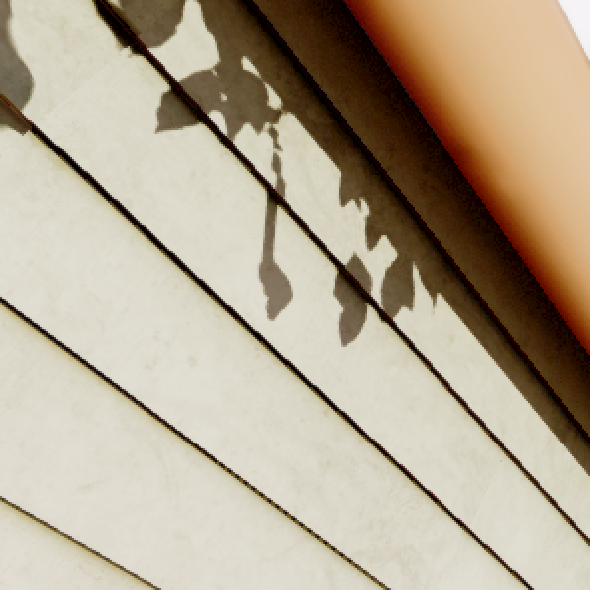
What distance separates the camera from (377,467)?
1.51 m

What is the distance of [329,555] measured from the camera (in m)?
1.44

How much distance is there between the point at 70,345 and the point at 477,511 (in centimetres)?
111

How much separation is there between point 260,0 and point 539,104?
617 mm

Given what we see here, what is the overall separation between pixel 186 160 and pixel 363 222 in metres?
0.42

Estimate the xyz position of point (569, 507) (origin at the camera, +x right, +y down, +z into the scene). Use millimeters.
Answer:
(861, 670, 1845)

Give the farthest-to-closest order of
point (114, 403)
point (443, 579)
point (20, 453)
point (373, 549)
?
point (443, 579) → point (373, 549) → point (114, 403) → point (20, 453)

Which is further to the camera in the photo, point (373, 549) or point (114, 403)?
point (373, 549)

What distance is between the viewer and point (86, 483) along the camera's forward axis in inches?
47.1

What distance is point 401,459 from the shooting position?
1529mm

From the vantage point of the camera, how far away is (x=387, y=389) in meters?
1.52

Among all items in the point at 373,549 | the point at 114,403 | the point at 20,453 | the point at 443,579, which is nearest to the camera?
the point at 20,453

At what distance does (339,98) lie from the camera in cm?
147

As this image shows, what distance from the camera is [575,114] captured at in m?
1.29

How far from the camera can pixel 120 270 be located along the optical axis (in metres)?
1.24

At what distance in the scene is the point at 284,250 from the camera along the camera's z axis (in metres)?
1.41

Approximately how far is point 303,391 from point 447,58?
31.6 inches

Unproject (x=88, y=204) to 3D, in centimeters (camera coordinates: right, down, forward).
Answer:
(-35, -15, 123)

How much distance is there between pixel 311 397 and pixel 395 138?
0.65 metres

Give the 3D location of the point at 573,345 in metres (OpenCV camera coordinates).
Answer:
(0.88, 0.16, 1.88)

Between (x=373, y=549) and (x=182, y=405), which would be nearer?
(x=182, y=405)

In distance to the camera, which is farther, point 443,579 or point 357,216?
point 443,579

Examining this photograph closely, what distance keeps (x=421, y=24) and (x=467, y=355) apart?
81 cm
